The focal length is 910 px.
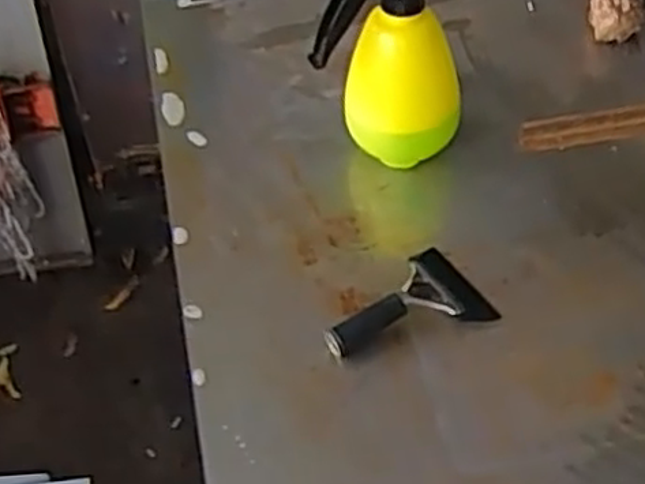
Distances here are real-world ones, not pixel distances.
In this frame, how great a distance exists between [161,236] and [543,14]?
3.809 feet

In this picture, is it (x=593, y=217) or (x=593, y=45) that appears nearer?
(x=593, y=217)

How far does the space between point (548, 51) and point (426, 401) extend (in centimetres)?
65.9

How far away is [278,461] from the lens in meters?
0.866

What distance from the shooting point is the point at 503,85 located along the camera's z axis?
132.4cm

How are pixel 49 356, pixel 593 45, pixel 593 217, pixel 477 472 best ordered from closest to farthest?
1. pixel 477 472
2. pixel 593 217
3. pixel 593 45
4. pixel 49 356

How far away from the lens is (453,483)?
0.827m

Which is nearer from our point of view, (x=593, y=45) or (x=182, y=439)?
(x=593, y=45)

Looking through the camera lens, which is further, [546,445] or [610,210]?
[610,210]

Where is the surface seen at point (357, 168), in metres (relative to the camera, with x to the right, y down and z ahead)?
(0.046, -0.093, 1.171)

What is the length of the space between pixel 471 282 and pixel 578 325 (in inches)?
5.05

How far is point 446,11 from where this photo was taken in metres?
1.405

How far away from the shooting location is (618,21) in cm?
129.4

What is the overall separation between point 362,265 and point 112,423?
3.315 ft

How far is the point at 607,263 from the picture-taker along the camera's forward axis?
1036 mm

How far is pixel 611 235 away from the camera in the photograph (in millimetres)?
1064

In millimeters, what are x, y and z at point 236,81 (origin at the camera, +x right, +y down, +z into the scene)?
(-120, -228, 1337)

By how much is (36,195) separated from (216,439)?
135.5 centimetres

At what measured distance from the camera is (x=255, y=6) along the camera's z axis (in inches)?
56.79

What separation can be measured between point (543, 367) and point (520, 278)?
5.03 inches

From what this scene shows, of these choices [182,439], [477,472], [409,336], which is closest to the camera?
[477,472]

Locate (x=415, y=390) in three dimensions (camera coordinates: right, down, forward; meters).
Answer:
(0.094, 0.151, 0.915)

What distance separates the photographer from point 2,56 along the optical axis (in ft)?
7.019
